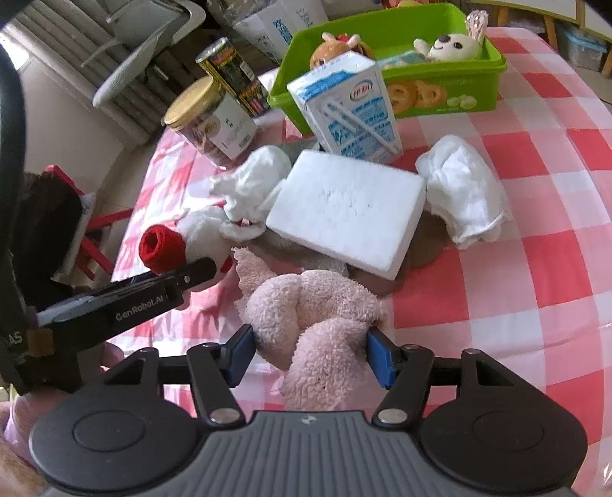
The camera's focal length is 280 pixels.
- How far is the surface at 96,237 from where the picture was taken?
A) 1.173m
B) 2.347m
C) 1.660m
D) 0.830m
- A
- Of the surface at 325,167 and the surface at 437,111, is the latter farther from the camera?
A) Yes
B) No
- A
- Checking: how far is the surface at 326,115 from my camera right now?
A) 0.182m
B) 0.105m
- A
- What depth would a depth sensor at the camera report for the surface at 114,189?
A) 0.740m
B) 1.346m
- B
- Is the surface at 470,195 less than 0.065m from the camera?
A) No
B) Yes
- A
